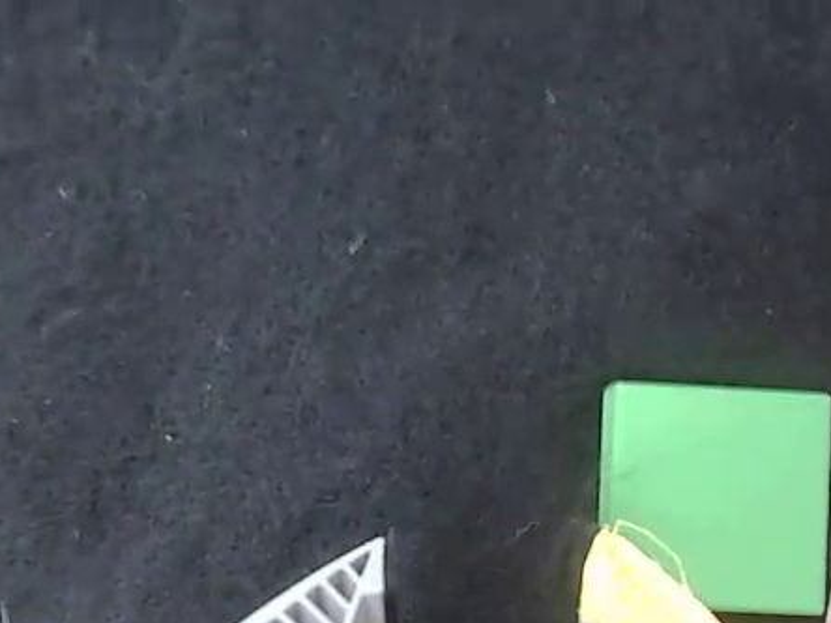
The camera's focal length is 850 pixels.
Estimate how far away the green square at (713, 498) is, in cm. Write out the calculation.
Real span ≈ 3.5 cm
Endpoints: (597, 493), (827, 503)
Span in pixels = √((827 − 597)² + (503 − 493)²) = 230 px
Depth = focal length × real span ÷ span in pixels = 850 × 3.5 ÷ 230 = 12.9 cm
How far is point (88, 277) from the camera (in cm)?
13.8
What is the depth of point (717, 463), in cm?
13.2
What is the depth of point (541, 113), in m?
0.140
